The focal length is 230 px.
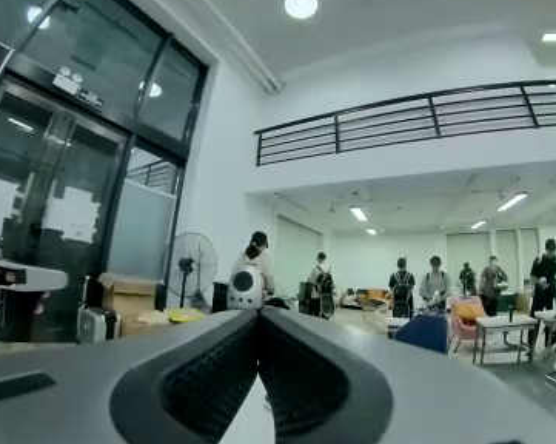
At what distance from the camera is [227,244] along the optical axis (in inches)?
139.65

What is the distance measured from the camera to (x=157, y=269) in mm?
2816

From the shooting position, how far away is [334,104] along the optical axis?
12.015 ft

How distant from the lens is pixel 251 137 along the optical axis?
4180mm

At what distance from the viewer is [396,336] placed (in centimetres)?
159.1

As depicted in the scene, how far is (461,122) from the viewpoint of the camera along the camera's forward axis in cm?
263.3

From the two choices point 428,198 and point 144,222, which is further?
point 428,198

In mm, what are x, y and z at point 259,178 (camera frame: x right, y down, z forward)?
(-316, -753, 3919)

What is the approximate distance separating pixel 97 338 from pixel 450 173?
413.4 cm

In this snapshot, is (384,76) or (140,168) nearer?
(140,168)

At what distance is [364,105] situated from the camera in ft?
10.796

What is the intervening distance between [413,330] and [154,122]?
3672mm

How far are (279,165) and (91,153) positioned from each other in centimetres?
272.6

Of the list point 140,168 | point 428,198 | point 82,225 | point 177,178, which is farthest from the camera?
point 428,198

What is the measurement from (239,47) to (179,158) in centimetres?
231.3

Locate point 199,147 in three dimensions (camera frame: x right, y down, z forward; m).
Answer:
(-1.135, -1.072, 3.108)

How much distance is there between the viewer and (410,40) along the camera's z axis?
10.165 ft

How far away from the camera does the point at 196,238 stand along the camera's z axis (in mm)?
2901

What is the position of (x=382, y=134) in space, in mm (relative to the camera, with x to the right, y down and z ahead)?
(1575, -1256, 3151)

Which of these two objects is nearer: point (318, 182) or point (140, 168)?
point (140, 168)

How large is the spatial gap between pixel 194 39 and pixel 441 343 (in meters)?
4.715

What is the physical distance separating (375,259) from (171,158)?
20.318 ft

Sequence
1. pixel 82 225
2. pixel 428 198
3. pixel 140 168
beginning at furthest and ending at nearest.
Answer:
pixel 428 198, pixel 140 168, pixel 82 225
